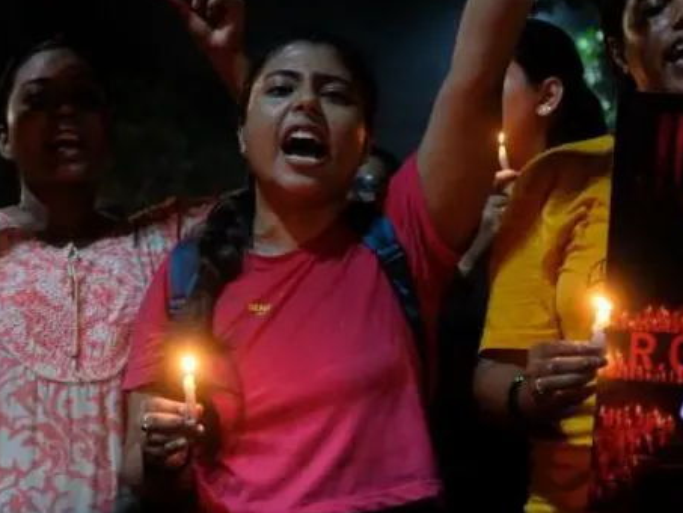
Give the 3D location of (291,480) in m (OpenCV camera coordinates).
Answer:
(-0.10, 0.47, 2.65)

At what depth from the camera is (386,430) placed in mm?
2683

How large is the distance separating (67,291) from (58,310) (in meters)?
0.06

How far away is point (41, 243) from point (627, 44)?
154cm

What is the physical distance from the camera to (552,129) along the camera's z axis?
12.7 feet

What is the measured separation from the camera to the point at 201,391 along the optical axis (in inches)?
106

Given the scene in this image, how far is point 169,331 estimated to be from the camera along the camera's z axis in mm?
2819

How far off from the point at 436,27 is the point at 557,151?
8005mm

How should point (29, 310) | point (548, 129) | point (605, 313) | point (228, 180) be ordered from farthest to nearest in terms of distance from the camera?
point (228, 180) → point (548, 129) → point (29, 310) → point (605, 313)

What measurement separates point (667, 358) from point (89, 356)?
138 centimetres

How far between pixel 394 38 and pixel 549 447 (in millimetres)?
8548

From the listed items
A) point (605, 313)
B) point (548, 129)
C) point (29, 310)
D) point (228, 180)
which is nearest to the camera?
point (605, 313)

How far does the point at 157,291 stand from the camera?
9.69ft

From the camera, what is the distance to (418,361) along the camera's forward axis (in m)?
2.78

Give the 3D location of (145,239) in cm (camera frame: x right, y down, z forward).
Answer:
(-52, -5, 335)

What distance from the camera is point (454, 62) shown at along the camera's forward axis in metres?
2.68

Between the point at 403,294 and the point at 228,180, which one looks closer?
the point at 403,294

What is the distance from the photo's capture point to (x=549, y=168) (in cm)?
283

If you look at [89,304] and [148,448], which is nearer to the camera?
[148,448]

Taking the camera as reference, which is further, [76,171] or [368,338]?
[76,171]

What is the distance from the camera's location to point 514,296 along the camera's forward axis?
2748 mm

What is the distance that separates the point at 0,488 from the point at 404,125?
348 inches

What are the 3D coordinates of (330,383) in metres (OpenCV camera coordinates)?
(-0.02, 0.27, 2.69)
